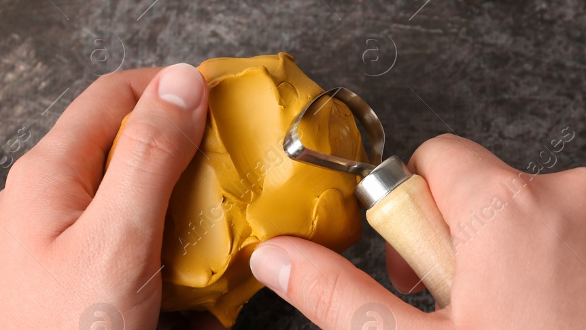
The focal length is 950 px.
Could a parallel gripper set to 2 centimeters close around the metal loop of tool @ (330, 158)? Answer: nope
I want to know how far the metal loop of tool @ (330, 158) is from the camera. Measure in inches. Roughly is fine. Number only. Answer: 12
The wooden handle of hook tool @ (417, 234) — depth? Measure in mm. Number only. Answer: 296
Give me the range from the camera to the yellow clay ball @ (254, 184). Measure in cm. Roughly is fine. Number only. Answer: 31
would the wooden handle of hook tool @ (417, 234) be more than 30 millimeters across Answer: nope
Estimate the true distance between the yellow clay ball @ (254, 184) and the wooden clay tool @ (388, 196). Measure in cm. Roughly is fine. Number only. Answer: 4
